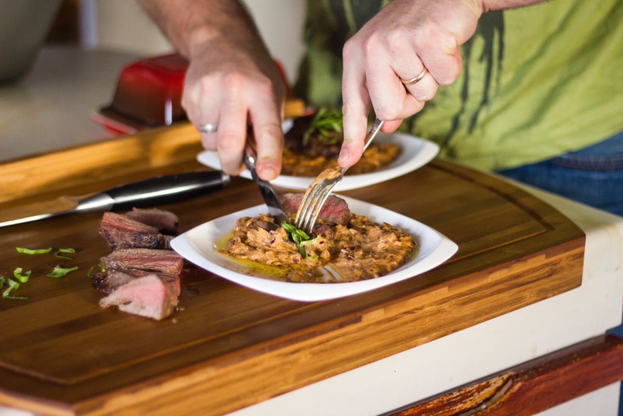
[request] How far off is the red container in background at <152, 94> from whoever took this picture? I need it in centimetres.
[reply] ~114.2 cm.
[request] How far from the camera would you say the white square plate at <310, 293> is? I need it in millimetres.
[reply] ~709 mm.
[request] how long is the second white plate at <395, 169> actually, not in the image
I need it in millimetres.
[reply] ~221 mm.
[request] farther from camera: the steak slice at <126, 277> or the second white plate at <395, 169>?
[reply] The second white plate.
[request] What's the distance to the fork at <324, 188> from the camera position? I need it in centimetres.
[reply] ~81.1 cm.
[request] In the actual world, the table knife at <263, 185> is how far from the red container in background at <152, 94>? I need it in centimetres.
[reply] ~32.9 cm.
